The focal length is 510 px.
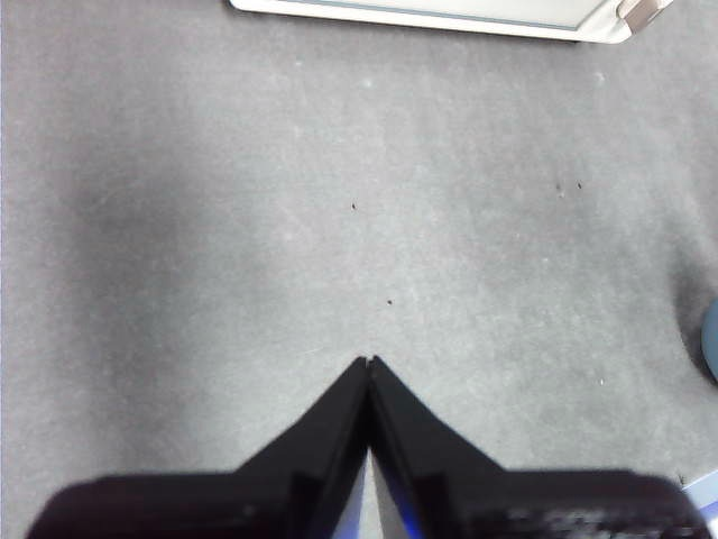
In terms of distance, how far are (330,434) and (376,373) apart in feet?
0.10

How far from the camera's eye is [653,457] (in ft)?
1.29

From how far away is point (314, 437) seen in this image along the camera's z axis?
89 millimetres

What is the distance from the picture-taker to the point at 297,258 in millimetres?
335

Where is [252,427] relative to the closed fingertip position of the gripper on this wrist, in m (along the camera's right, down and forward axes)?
(-0.067, 0.061, 0.173)

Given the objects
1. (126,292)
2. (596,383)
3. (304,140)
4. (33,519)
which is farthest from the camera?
(596,383)

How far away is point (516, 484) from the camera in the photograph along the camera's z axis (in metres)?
0.06

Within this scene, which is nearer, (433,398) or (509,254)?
(433,398)

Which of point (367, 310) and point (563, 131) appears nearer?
point (367, 310)

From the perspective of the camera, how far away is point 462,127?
1.368 ft

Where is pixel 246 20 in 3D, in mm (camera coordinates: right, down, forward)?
(-88, -181, 371)

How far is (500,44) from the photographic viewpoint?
18.08 inches

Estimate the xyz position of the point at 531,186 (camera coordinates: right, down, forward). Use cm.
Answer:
(13.7, -7.0, 42.7)

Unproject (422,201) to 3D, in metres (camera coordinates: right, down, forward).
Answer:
(0.041, -0.052, 0.384)

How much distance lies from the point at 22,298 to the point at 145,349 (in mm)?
67

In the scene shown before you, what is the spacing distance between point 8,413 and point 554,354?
1.145 ft

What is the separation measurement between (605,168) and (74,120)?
1.387 ft

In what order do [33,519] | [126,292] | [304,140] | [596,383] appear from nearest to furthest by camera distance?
[33,519] < [126,292] < [304,140] < [596,383]

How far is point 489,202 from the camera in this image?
407mm

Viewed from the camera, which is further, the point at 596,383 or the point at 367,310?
the point at 596,383

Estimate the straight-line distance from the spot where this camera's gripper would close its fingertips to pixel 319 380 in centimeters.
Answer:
20.0

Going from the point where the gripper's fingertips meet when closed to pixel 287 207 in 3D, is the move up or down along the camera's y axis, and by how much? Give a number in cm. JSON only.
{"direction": "up", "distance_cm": 7.2}

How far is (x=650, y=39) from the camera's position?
1.782 feet

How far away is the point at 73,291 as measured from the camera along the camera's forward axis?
0.924 ft

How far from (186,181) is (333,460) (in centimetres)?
27.8

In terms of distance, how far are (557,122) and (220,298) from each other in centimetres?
33.4

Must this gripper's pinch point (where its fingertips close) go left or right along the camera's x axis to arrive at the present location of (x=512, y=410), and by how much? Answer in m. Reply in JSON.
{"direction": "right", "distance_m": 0.101}
